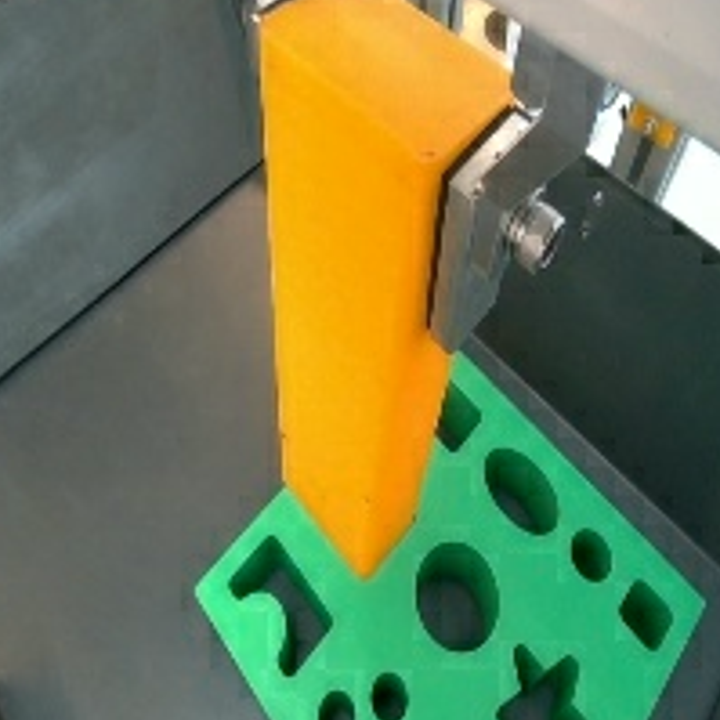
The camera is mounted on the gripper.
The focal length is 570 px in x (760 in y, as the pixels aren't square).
Depth of the spot at pixel x=566, y=244 from the viewer?
about 41.9 centimeters

Depth to the spot at pixel x=457, y=161, please.
about 10.6 centimeters

How far is the spot at pixel x=483, y=428 from me, looking through this camera?
about 40.6 centimeters

I need to know if the spot at pixel x=117, y=558 is closer than 50 centimeters to the camera.
yes

So how far away from us is the spot at pixel x=81, y=457 in this picture?
about 44.7 centimeters

Work out which of the spot at pixel x=186, y=247 and the spot at pixel x=587, y=34 is closer to the camera.
the spot at pixel x=587, y=34

